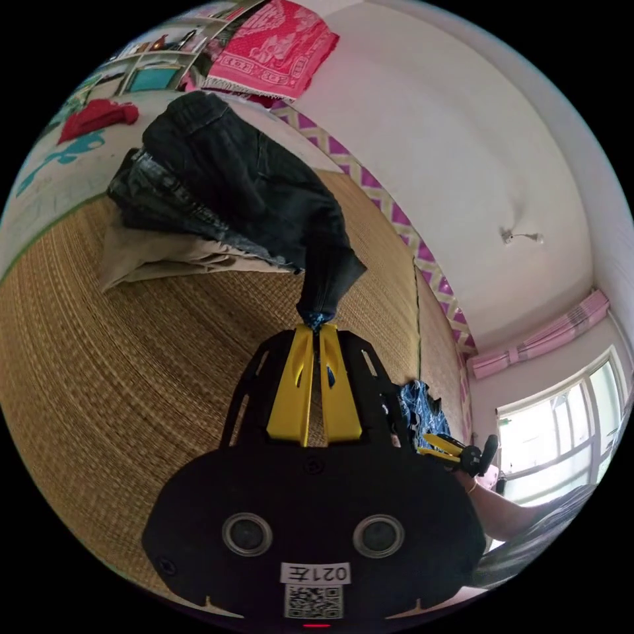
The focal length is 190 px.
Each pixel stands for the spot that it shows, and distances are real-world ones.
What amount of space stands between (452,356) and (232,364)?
5.034 feet

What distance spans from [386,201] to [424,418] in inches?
56.70

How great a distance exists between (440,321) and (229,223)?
156.1 centimetres

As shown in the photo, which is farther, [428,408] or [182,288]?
[428,408]

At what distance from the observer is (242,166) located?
0.494ft

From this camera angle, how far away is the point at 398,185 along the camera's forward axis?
1.090 m

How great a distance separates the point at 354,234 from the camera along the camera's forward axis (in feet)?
2.270

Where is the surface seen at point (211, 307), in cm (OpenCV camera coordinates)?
(-14.8, -2.1, 23.4)

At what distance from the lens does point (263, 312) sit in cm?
28.8

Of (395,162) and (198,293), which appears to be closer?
(198,293)

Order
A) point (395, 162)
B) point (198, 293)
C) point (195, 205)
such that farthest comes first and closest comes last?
1. point (395, 162)
2. point (198, 293)
3. point (195, 205)

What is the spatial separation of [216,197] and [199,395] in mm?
227

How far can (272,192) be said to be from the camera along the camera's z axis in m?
0.226

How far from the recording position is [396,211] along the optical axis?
1.233 meters

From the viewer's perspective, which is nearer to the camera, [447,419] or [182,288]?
[182,288]

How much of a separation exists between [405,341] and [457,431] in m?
0.764

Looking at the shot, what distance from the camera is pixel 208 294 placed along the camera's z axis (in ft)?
0.775

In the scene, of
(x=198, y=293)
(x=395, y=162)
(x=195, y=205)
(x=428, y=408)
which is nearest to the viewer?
(x=195, y=205)

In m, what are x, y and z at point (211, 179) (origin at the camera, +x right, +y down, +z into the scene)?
(-0.113, -0.151, 0.142)

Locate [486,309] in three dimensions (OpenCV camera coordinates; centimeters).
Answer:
(165.9, -12.9, 140.3)

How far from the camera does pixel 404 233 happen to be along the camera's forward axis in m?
1.326

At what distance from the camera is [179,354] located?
185mm

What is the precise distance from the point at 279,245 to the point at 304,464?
26.4 centimetres
